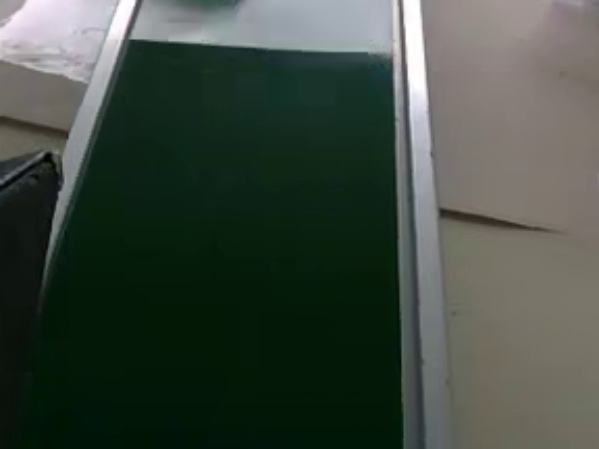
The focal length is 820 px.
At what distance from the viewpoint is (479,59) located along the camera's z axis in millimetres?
320

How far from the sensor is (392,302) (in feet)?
0.581

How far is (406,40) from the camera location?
0.759ft

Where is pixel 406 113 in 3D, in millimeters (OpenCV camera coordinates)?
(28, -29, 214)

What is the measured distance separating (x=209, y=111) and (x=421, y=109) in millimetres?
56

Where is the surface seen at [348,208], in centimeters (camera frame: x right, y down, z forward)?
(1.1, -0.4, 19.4)

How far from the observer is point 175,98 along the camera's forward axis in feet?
0.722

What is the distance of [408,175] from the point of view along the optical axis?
7.91 inches

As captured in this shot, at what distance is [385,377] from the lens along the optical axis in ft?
0.543

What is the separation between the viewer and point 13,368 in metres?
0.085

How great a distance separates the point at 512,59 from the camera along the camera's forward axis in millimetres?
320

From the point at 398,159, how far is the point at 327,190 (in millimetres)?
20

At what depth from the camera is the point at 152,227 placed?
0.191 meters

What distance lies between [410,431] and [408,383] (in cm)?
1.0

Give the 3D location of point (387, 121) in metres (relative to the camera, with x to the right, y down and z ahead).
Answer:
(0.023, -0.027, 0.212)
